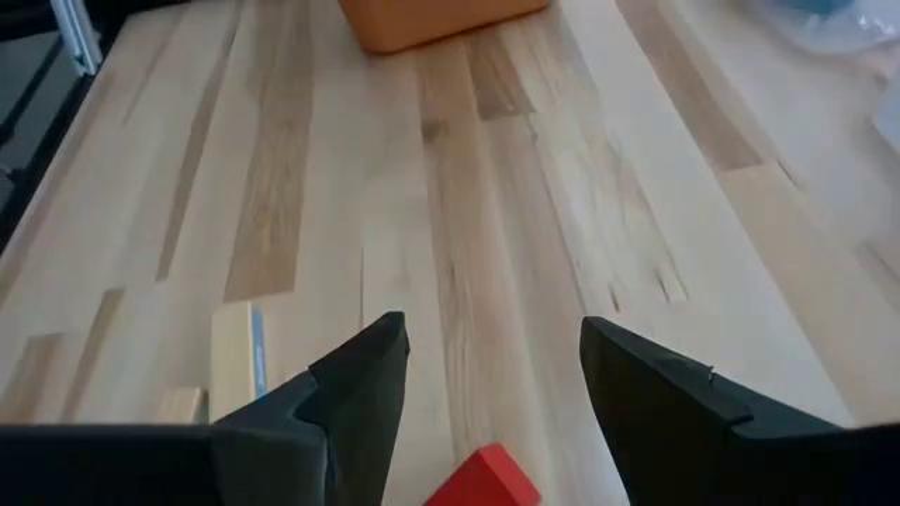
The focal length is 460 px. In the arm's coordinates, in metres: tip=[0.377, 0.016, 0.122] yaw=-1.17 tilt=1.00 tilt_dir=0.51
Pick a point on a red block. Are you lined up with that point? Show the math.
Red block: pixel (488, 482)
Spot straight below the gripper: (528, 459)
Gap right in the picture ~ -0.017 m
Gap up in the picture ~ -0.014 m
Picture right, in the arm's axes = (cos(yaw), sin(yaw)) = (cos(-1.17), sin(-1.17)) = (0.390, -0.921)
Picture up, in the arm's axes = (-sin(yaw), cos(yaw)) = (0.921, 0.390)
Move = gap right * picture right + gap up * picture up = -0.017 * (0.390, -0.921) + (-0.014) * (0.921, 0.390) = (-0.020, 0.010) m
Target = tip + move = (0.377, 0.016) + (-0.020, 0.010) = (0.357, 0.026) m
Distance to move = sqrt((-0.020)**2 + 0.010**2) = 0.022 m
Lined up (within 0.02 m)? 0.022 >= 0.02, so no
